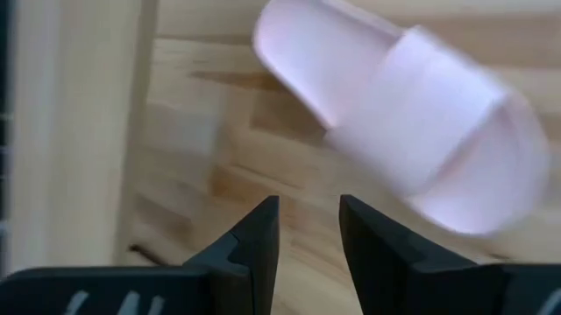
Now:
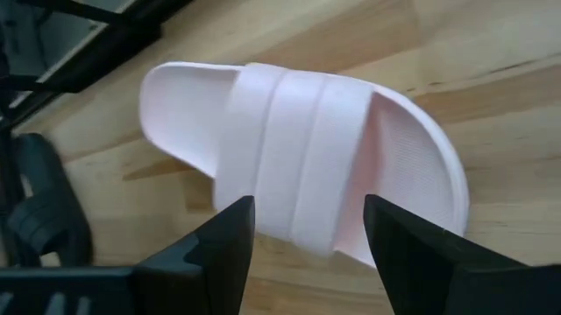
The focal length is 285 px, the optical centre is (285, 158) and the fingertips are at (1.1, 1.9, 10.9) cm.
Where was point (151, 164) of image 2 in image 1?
[229, 71]
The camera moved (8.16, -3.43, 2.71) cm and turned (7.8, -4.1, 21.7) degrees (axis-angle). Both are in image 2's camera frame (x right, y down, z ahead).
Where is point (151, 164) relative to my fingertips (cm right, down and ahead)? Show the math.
In image 1: (229, 71)
Lens distortion: small
Without the rotation = (229, 71) rotated by (-7.8, 4.1, -21.7) degrees = (231, 134)
Shift in x = 231 - 151 = 80 px
Pixels from centre = 231 - 285 = -54 px
Depth = (focal length * move right - pixels from centre * move ahead) / shift = (285 * 8.16 - (-54) * 2.71) / 80 = (2325.6 - (-146.34)) / 80 = 2471.94 / 80 = 30.9 cm
Right of the camera = (x - centre x) * depth / focal length = (151 - 285) * 30.9 / 285 = -14.5 cm
Down from the camera = (y - centre y) * depth / focal length = (164 - 158) * 30.9 / 285 = 0.7 cm
Offset = (right, down, depth) - fingertips = (-14.5, 0.7, 30.9) - (1.1, 1.9, 10.9) = (-15.6, -1.2, 20.0) cm
Between the fingers? no
